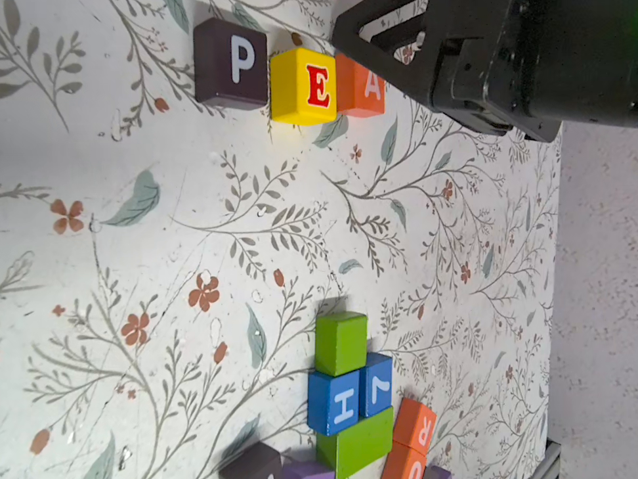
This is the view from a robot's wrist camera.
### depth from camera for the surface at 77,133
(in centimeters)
It's roughly 15 cm from the lens.

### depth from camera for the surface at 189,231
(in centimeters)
It's roughly 19 cm from the lens.

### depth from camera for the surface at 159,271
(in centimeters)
It's roughly 18 cm from the lens.

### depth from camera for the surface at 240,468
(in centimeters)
It's roughly 21 cm from the lens.

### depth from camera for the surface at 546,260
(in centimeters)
It's roughly 56 cm from the lens.

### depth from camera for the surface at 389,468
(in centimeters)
It's roughly 32 cm from the lens.

